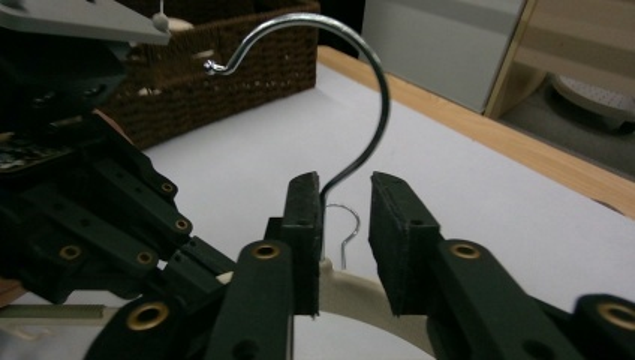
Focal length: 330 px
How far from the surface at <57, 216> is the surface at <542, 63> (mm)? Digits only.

1506

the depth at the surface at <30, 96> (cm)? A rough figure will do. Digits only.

11

